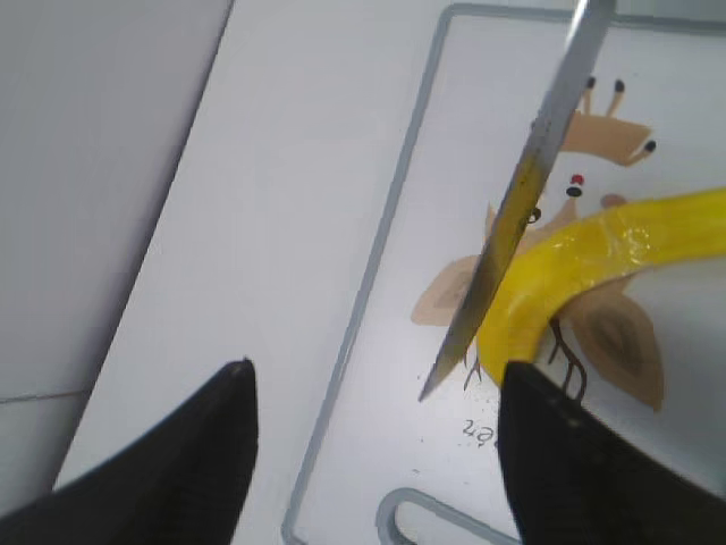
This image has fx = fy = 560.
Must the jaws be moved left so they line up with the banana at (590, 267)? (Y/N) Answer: N
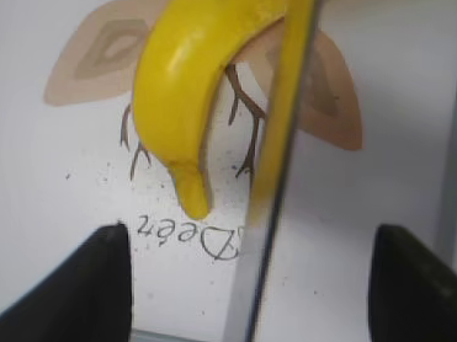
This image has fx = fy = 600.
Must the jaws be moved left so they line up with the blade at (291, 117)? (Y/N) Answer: N
